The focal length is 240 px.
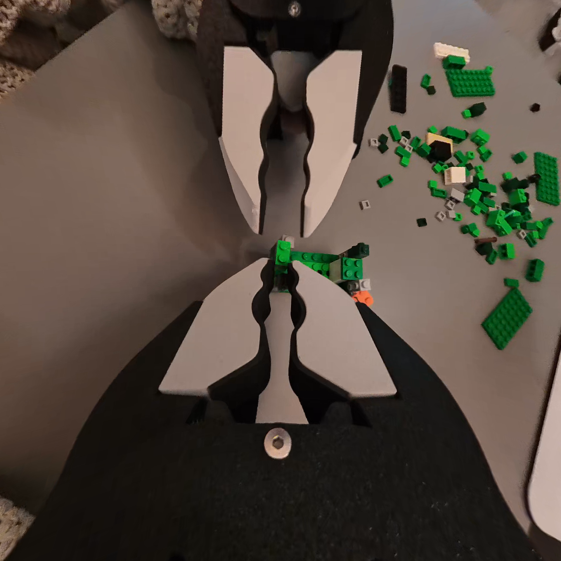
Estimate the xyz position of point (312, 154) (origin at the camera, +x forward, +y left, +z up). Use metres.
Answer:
(0.127, -0.017, 0.068)

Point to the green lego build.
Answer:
[321, 265]

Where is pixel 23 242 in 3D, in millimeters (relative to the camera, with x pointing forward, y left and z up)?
(159, 173, 25)

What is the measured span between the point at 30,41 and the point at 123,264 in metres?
0.194

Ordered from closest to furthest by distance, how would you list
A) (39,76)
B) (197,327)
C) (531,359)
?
1. (197,327)
2. (39,76)
3. (531,359)

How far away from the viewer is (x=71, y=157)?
0.566ft

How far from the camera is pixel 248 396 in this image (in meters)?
0.072

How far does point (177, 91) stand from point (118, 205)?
11.1 cm

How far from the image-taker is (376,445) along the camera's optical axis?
0.162 ft

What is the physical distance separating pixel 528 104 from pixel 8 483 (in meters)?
0.618

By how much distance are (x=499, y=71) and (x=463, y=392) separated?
394 mm

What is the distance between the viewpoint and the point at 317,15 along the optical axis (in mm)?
110

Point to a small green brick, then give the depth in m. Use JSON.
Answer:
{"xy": [282, 252], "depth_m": 0.140}

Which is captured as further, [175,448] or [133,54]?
[133,54]

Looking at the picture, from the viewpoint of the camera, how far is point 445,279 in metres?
0.238

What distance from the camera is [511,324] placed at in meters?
0.243

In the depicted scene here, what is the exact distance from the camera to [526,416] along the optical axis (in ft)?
0.782

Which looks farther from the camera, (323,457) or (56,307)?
(56,307)

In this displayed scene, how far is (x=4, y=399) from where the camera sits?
145mm
